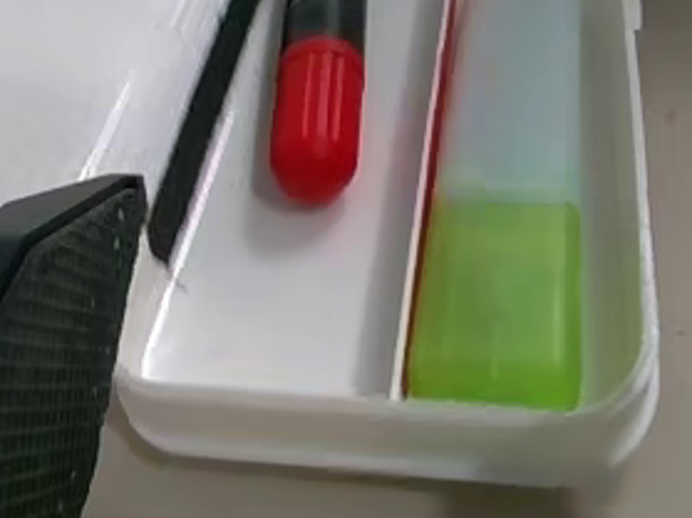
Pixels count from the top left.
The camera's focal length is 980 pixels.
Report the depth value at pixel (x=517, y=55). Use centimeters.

Its depth is about 19.3 centimeters.

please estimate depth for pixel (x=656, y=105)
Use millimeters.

Close to 196 millimeters.

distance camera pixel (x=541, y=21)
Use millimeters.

It's 201 millimeters away.

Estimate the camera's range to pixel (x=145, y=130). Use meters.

Looks like 0.178 meters.

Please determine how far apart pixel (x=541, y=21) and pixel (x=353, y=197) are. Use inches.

They're about 2.3 inches apart.

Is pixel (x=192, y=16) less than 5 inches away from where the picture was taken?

no

